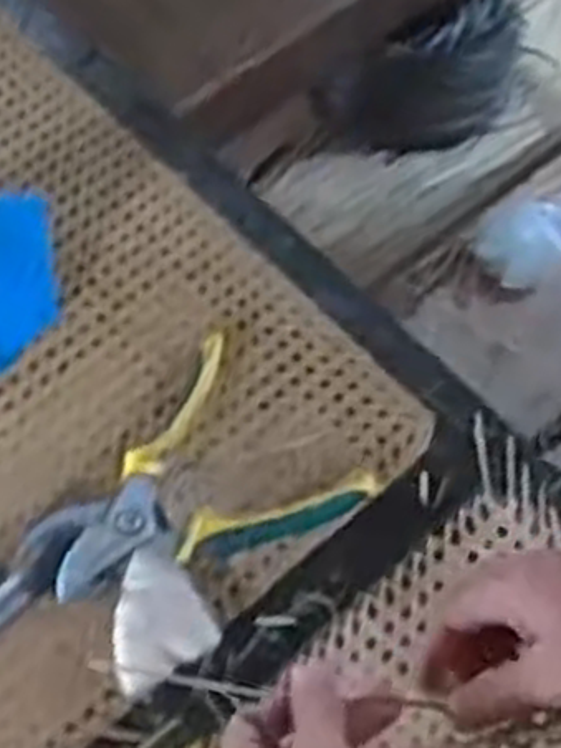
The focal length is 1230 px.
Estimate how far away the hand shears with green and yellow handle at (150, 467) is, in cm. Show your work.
Opposite edges: (224, 335), (22, 554)
True span ≈ 17.0 cm
Span in pixels = √((224 - 22)² + (554 - 335)²) = 298 px
Depth = focal length × true span / span in pixels = 1230 × 17.0 / 298 = 70.2 cm
